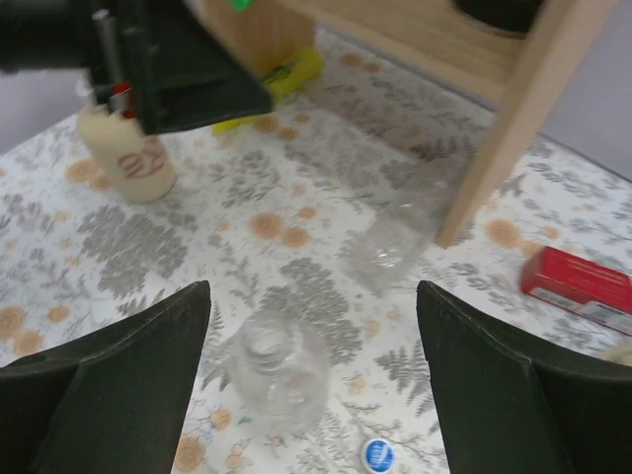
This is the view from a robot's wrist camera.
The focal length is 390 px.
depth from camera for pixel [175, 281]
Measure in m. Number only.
0.44
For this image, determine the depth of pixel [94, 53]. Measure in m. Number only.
0.19
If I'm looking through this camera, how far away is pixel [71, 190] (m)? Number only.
0.52
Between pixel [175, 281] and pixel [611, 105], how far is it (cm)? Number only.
58
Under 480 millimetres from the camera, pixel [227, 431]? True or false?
true
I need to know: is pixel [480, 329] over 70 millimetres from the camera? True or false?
true
